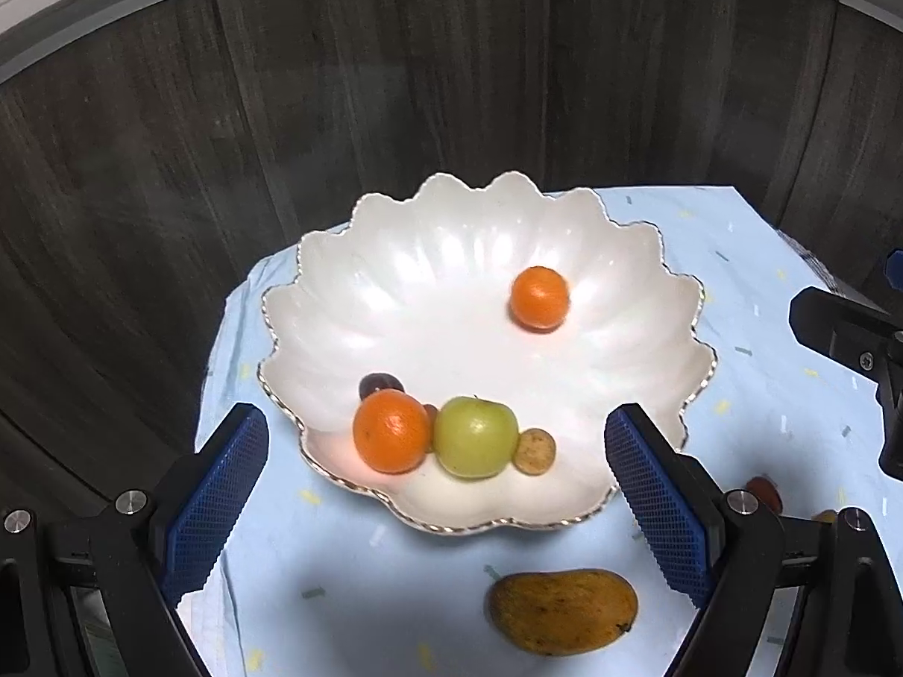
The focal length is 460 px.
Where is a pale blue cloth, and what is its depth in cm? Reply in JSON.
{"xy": [339, 625], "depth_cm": 19.3}
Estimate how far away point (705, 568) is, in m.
0.06
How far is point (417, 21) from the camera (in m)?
0.44
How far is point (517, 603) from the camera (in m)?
0.18
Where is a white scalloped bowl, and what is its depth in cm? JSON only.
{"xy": [406, 291], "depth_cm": 35.9}
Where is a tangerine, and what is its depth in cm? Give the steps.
Position in the image: (394, 433)
Edges: (352, 431), (431, 431)
Apparent size = 431 - 352 = 79 px
True size ~ 4.3 cm
Depth = focal length * true size / apparent size = 460 * 4.3 / 79 = 25.0 cm
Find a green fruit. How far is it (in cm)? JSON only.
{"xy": [476, 433], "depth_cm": 23.0}
